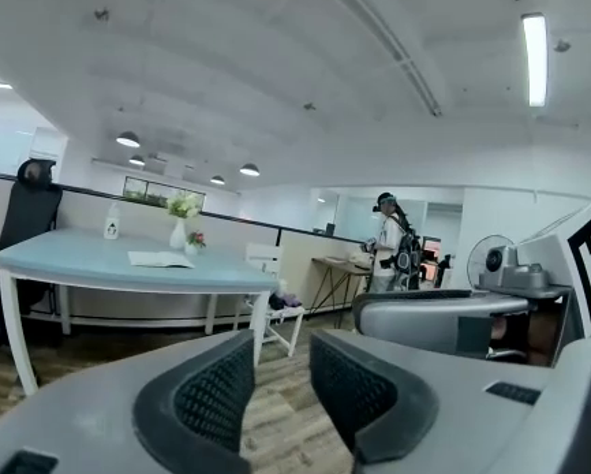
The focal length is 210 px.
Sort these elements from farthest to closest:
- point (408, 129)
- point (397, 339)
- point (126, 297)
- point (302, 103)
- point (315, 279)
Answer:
point (302, 103)
point (408, 129)
point (315, 279)
point (126, 297)
point (397, 339)

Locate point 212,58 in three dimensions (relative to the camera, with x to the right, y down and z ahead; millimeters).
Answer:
(-1385, -3064, 2671)

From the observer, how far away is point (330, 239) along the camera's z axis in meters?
2.50

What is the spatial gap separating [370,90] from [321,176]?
2171mm

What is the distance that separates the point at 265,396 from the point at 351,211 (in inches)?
199.94

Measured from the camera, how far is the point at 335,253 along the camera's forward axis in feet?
8.45

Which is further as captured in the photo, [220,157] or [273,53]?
[220,157]

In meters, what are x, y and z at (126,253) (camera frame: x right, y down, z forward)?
(-0.804, 0.085, 0.808)

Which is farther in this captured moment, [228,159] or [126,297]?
[228,159]

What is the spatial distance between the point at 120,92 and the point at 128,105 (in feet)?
1.44

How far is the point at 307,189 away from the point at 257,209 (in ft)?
5.35

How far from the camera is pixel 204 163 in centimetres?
569.2

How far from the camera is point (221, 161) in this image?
233.06 inches

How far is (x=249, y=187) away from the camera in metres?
6.06

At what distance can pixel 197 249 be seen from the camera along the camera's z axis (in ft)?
3.78

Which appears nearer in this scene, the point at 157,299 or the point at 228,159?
the point at 157,299

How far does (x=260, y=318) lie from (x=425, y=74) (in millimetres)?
3433

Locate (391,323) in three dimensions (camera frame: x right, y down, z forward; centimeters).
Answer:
(5.3, 4.8, 10.5)

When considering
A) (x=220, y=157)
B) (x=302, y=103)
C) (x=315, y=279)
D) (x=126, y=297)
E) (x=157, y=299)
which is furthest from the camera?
(x=220, y=157)

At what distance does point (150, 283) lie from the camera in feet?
2.17

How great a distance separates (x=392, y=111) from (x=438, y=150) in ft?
4.03

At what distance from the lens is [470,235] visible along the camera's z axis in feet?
8.46

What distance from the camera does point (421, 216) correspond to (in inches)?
174.33
